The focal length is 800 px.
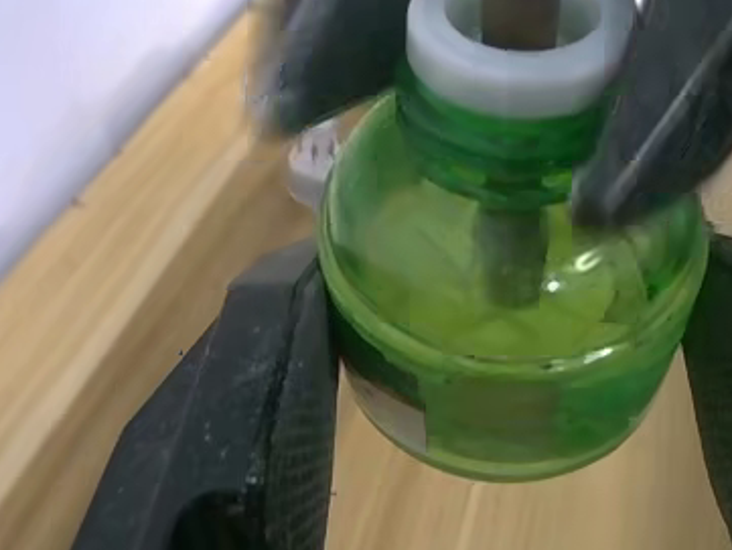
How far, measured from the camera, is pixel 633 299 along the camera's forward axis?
7.6 centimetres

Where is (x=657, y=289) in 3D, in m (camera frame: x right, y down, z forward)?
(0.029, 0.001, 0.077)

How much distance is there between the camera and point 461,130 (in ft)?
0.218

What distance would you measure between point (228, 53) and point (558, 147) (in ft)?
1.267

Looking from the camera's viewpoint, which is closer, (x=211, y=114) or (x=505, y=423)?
(x=505, y=423)

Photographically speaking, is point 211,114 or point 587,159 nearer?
point 587,159

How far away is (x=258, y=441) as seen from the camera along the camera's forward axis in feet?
0.209

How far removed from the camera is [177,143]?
0.376 meters

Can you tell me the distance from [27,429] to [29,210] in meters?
0.100

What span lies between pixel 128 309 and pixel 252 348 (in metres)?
0.251

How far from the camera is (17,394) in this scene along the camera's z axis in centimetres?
28.5

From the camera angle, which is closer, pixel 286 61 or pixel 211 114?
pixel 286 61

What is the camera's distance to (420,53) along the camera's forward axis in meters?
0.065

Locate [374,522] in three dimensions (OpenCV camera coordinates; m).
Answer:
(0.003, 0.075, 0.255)

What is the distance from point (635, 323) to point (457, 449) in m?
0.024

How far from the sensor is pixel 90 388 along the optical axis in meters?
0.286

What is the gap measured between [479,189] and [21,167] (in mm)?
293

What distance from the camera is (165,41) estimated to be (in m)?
0.397

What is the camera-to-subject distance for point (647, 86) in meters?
0.063

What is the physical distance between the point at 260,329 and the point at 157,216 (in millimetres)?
283

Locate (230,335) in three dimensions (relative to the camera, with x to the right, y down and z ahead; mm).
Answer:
(-12, 5, 73)
